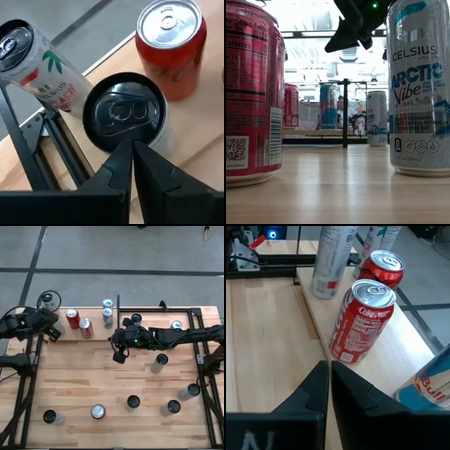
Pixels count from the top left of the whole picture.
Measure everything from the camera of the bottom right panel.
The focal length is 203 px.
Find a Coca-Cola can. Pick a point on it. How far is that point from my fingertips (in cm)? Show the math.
Where the fingertips would meet: at (333, 370), depth ≈ 10.9 cm
Coca-Cola can: at (360, 319), depth ≈ 24.5 cm
Forward = object depth - fingertip depth = 24.5 - 10.9 = 13.6 cm
Right of the fingertips ≈ 4.6 cm
Down from the fingertips ≈ -3.8 cm
Straight-line distance = √(forward² + right² + down²) = √(13.6² + 4.6² + (-3.8)²) = 14.9 cm
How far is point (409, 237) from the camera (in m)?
2.959
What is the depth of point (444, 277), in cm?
237.4
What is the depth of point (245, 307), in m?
0.427
